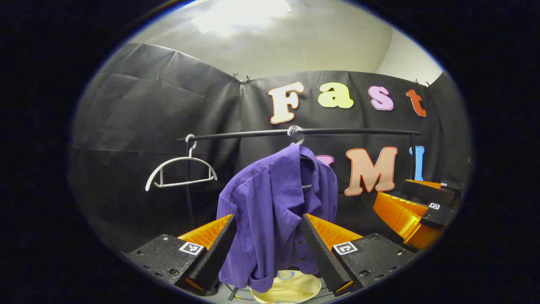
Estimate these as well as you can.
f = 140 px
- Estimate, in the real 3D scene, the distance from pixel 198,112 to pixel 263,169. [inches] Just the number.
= 22.8
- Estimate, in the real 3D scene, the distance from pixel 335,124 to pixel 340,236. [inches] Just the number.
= 28.0
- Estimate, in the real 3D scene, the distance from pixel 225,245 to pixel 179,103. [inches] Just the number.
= 27.1
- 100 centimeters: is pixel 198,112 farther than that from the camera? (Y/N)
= N
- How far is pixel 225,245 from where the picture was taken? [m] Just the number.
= 0.093
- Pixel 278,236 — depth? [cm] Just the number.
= 28.1
